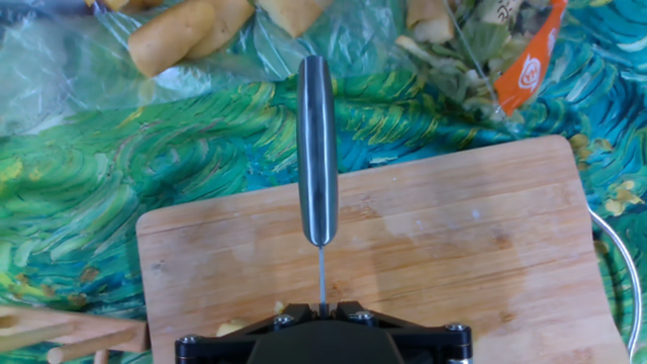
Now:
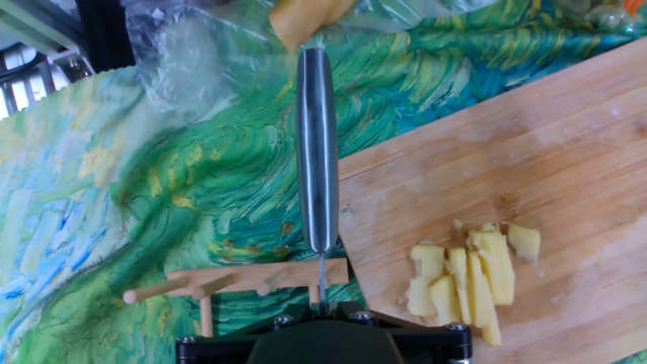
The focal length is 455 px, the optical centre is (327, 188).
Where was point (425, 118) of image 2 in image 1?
[277, 180]
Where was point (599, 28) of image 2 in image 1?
[481, 121]
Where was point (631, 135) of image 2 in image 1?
[488, 243]
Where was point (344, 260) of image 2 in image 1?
[143, 325]
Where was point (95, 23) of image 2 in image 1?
out of view
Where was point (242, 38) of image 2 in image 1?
[99, 55]
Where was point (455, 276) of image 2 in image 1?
out of view
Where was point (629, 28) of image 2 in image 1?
[513, 127]
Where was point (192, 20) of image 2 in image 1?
[46, 26]
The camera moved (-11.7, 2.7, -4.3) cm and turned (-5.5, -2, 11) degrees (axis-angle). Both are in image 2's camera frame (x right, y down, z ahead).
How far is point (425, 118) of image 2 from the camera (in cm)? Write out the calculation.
Same point in image 1: (277, 180)
Lens distortion: small
With the camera's turn undone = (277, 180) rotated by (5.5, 2, -11) degrees = (288, 145)
Parallax in x = 288 - 425 = -137 px
Pixels from centre = 288 - 327 = -39 px
Depth = (focal length * move right - pixels from centre * move ahead) / parallax = (455 * (-11.7) - (-39) * (-4.3)) / (-137) = (-5323.5 - 167.7) / (-137) = -5491.2 / (-137) = 40.1 cm
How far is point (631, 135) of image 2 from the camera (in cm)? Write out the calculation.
Same point in image 1: (488, 243)
Lens distortion: small
With the camera's turn undone = (488, 243) rotated by (5.5, 2, -11) degrees = (509, 166)
Parallax in x = 509 - 631 = -122 px
Pixels from centre = 509 - 327 = 182 px
Depth = (focal length * move right - pixels from centre * move ahead) / parallax = (455 * (-11.7) - 182 * (-4.3)) / (-122) = (-5323.5 - (-782.6)) / (-122) = -4540.9 / (-122) = 37.2 cm
